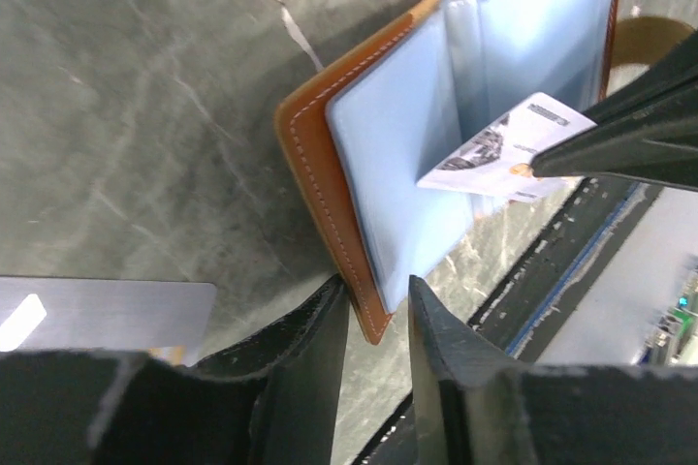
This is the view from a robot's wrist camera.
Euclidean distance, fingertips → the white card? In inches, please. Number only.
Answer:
2.4
